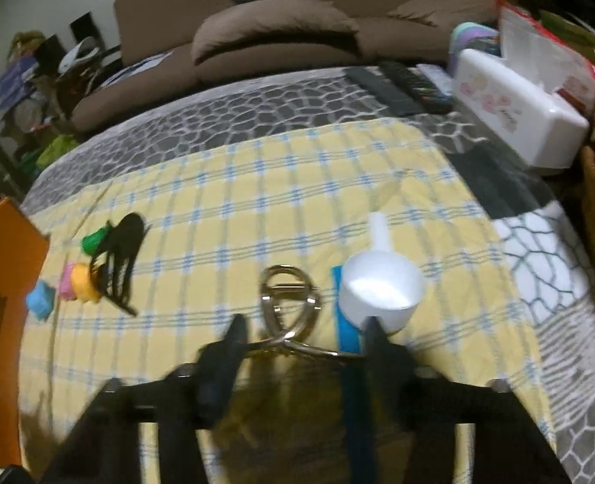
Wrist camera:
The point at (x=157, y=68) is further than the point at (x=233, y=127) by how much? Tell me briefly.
The point at (x=157, y=68) is farther by 39.9 centimetres.

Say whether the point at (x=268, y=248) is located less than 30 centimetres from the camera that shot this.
yes

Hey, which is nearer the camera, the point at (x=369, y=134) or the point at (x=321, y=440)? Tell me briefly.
That would be the point at (x=321, y=440).

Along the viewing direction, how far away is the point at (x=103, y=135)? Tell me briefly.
Estimated at 39.1 centimetres.

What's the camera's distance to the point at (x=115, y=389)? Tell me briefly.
Maybe 6.3 centimetres.

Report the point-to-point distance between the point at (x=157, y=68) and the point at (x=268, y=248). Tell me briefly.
About 94.0 centimetres apart.

